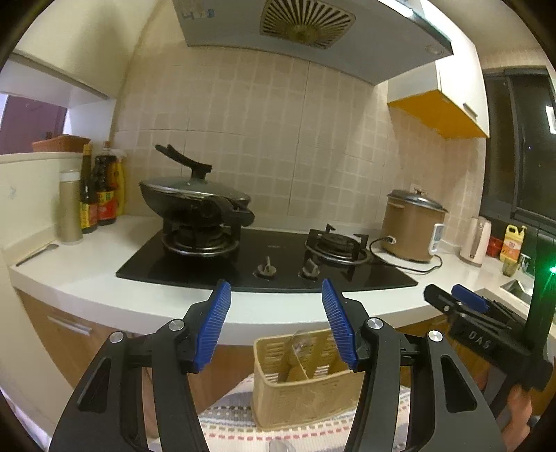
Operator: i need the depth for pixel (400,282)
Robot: approximately 48.6 centimetres
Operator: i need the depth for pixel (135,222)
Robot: approximately 66.1 centimetres
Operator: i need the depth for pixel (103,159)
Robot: approximately 51.6 centimetres
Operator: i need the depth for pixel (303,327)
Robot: approximately 31.9 centimetres
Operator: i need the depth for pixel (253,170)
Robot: approximately 81.8 centimetres
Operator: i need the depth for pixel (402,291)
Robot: approximately 44.8 centimetres
